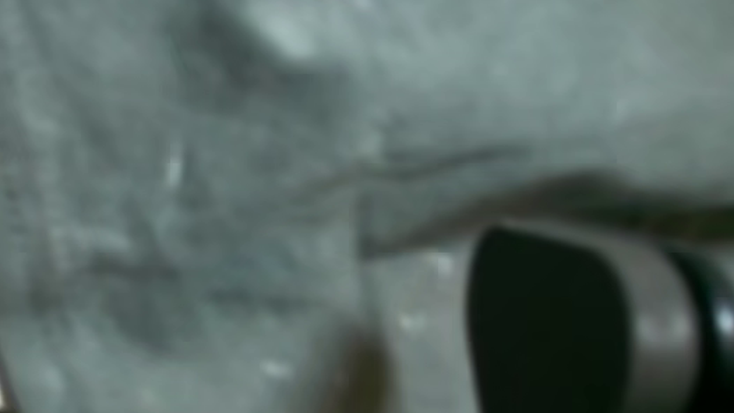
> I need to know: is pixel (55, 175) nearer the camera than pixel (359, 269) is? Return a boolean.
true
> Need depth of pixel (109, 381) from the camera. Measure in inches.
The depth is 4.6 inches.
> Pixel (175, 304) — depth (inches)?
Approximately 4.8 inches.
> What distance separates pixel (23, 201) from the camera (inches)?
Looks like 4.2 inches.
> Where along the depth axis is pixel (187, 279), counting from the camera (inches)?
It's about 4.8 inches away.
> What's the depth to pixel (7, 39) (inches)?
It's 4.1 inches away.
